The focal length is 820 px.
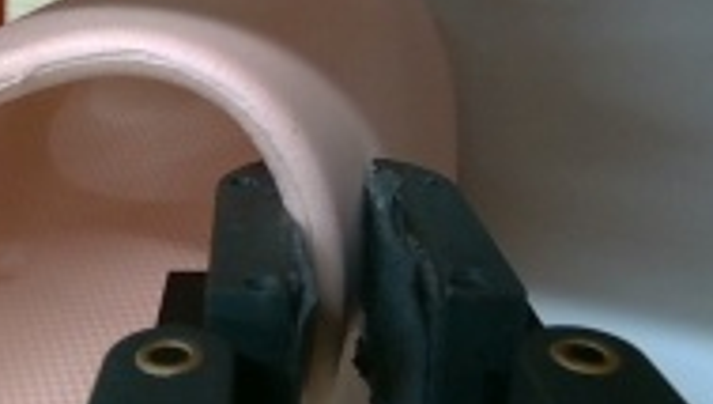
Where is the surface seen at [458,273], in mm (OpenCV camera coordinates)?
(9, 7, 78)

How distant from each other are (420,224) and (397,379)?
0.016m

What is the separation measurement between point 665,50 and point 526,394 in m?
0.154

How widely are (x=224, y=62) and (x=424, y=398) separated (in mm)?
43

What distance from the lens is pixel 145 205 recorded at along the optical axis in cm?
13.8

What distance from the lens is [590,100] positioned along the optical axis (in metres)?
0.194

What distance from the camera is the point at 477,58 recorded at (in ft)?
0.690

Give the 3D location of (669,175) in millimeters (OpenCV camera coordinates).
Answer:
(63, -6, 175)

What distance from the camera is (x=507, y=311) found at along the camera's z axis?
75mm

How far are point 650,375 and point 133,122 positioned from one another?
0.113 meters

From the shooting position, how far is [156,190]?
140 mm

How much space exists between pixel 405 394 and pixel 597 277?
0.088 metres

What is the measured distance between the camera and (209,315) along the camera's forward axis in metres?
0.074

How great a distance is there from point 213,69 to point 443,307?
0.038m

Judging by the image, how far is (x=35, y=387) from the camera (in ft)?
0.373

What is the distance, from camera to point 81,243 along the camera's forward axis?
13.3 cm

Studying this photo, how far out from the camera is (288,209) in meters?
0.091

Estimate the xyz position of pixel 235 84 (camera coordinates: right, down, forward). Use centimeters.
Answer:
(-1.4, -1.3, 9.1)
